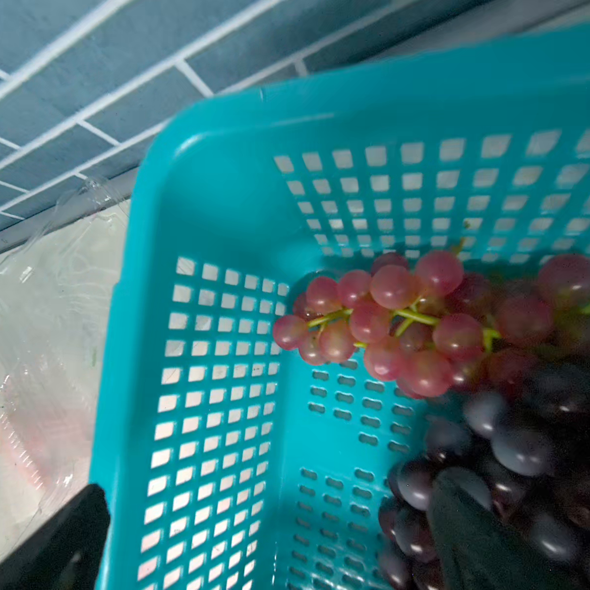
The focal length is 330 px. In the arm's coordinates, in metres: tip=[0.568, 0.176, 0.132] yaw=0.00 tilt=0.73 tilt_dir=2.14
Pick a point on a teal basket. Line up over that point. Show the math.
Teal basket: pixel (532, 146)
Going straight down, the gripper lands at: (340, 423)
Gap right in the image ≈ 0.076 m
Gap up in the image ≈ 0.094 m
Image right, in the arm's axes = (cos(yaw), sin(yaw)) = (cos(0.00), sin(0.00)) = (1.000, 0.000)
Image up, in the arm's axes = (-sin(yaw), cos(yaw)) = (0.000, 1.000)
Move = gap right * image right + gap up * image up = 0.076 * (1.000, 0.000) + 0.094 * (0.000, 1.000) = (0.076, 0.094) m
New position = tip + move = (0.568, 0.176) + (0.076, 0.094) = (0.644, 0.270) m
Distance to move = sqrt(0.076^2 + 0.094^2) = 0.121 m
Lined up before moving (within 0.02 m)? 0.121 >= 0.02, so no
